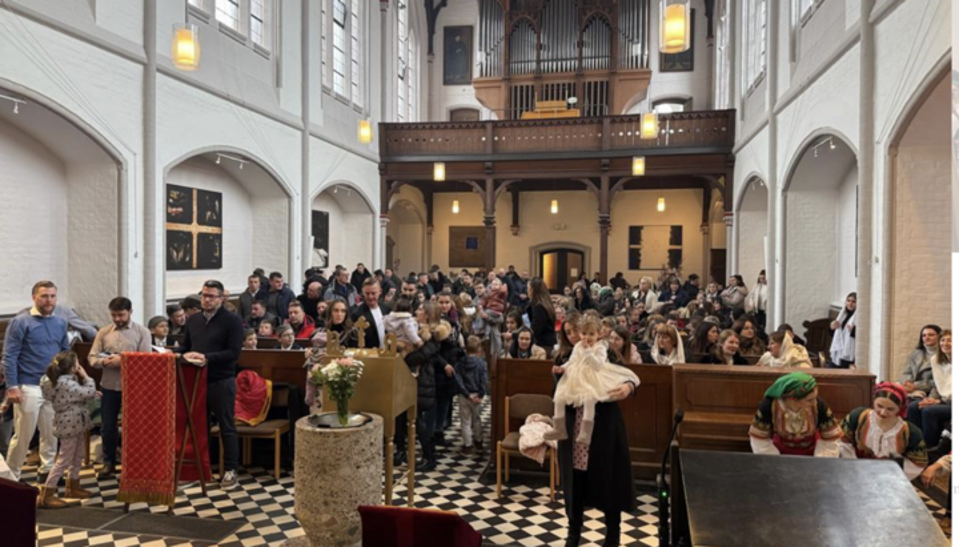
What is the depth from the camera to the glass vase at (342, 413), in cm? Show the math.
Edge pixels: (342, 395), (342, 426)
Actual size across the view ≈ 19.6 cm
Apparent size = 426 - 395 = 31 px
Focal length ≈ 640 px
Distance = focal length × actual size / apparent size = 640 × 19.6 / 31 = 404.6 cm
